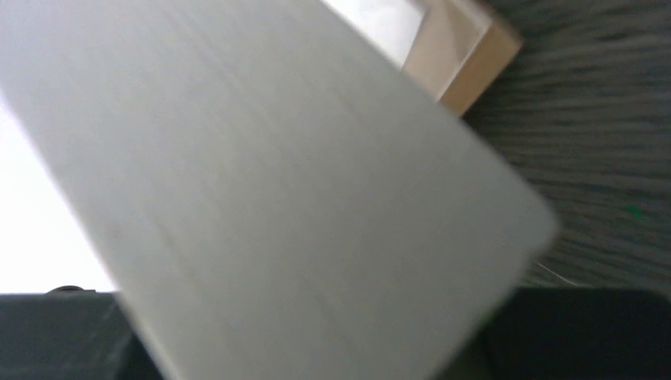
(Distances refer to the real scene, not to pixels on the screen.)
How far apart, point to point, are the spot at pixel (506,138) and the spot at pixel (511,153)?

0.3 cm

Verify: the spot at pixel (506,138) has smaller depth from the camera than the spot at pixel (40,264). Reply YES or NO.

YES

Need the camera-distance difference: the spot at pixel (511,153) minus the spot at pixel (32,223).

-67.6 cm

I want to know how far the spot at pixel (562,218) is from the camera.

6.7 cm

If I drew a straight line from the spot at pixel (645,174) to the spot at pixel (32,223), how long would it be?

99.2 cm

